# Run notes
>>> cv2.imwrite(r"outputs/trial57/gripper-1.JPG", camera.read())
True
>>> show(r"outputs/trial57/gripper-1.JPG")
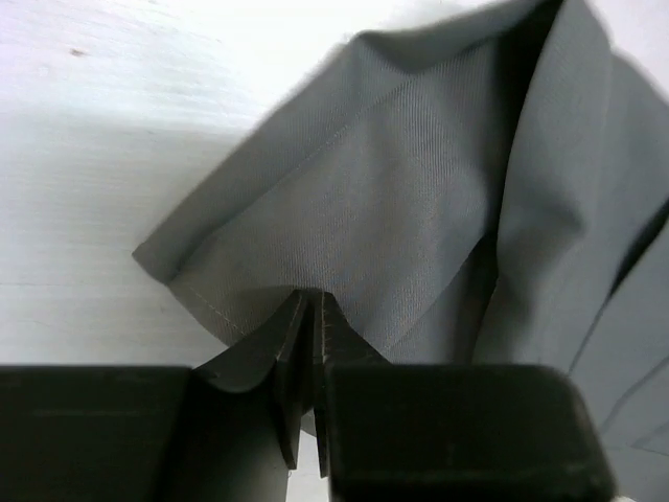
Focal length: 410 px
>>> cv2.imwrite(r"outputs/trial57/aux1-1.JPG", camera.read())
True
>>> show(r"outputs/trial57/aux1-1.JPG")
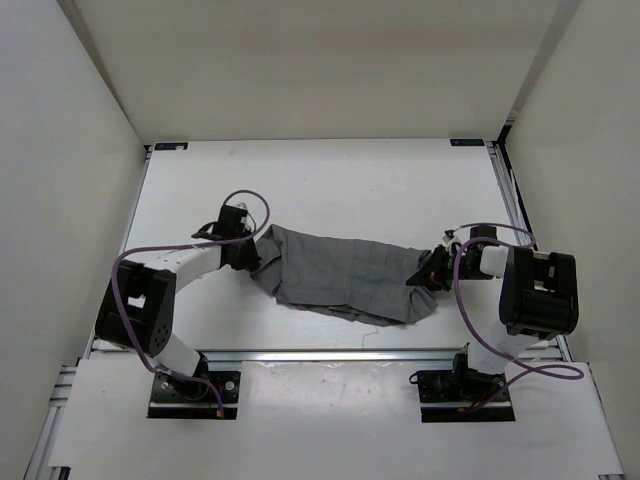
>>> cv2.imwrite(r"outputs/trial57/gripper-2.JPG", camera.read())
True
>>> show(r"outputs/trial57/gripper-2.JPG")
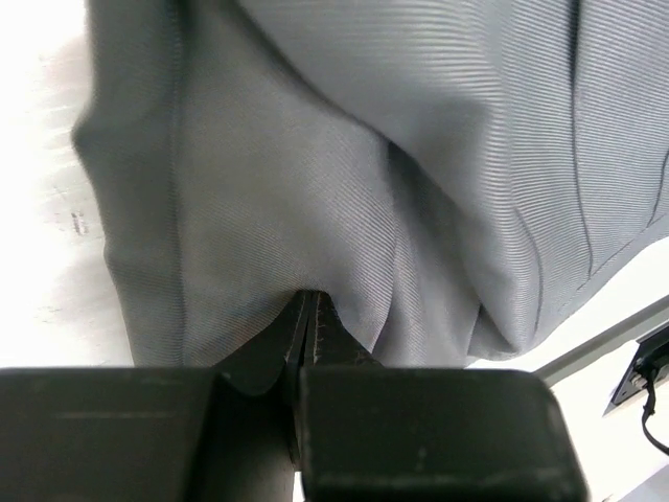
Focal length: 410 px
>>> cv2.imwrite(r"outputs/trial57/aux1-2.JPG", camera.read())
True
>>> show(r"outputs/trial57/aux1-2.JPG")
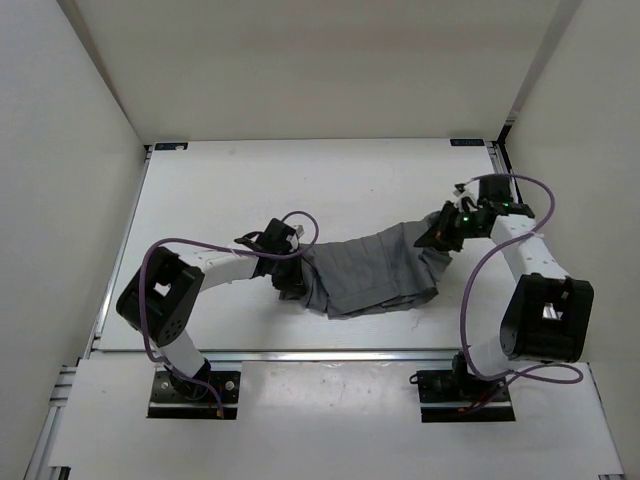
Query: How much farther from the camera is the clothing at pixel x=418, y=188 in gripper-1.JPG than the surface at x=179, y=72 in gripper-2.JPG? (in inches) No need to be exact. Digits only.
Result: 2
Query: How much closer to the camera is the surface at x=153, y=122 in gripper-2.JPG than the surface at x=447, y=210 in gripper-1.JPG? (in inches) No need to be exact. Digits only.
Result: 2
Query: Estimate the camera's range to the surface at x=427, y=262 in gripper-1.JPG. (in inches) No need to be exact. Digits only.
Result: 6
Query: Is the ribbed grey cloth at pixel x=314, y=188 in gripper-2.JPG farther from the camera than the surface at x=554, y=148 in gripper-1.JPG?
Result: no
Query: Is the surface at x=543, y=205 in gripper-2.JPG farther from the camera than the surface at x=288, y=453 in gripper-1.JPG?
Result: yes
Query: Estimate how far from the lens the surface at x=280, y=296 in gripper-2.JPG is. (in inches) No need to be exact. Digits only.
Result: 5
